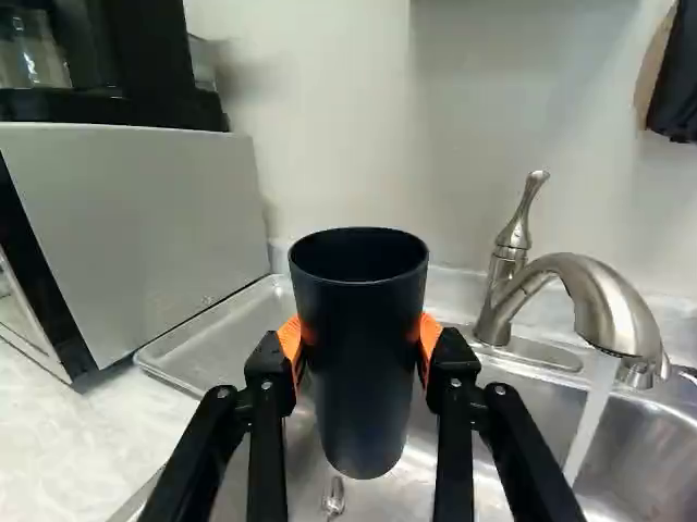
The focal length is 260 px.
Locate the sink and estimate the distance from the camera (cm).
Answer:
(643,435), 33.7 cm

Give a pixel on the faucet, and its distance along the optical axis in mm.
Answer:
(599, 305), 193 mm

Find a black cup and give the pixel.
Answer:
(359,370)

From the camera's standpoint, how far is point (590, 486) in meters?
0.379

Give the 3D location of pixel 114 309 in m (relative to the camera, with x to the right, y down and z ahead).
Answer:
(-0.324, 0.050, 0.342)

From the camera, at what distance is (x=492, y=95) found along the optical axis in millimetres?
401

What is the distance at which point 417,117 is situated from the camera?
45.1 centimetres

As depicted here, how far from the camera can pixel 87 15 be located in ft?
0.958

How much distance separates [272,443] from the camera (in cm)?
9.9

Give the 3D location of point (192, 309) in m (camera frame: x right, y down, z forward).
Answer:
(-0.288, 0.066, 0.451)

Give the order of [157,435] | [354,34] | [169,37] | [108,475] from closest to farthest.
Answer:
[108,475] < [157,435] < [169,37] < [354,34]

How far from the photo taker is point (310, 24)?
45.7 cm

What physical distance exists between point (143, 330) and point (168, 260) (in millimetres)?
108

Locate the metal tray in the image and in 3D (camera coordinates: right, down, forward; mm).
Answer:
[218,332], at (-252, 109, 467)

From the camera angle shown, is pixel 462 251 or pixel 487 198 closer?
pixel 487 198

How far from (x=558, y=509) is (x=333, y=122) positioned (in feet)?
1.878

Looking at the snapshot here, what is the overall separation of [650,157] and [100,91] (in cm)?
74.9

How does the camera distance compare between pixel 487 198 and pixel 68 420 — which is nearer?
pixel 68 420

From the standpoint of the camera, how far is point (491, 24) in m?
0.371

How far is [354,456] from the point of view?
0.534 ft

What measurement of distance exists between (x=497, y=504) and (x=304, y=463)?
25.0 cm
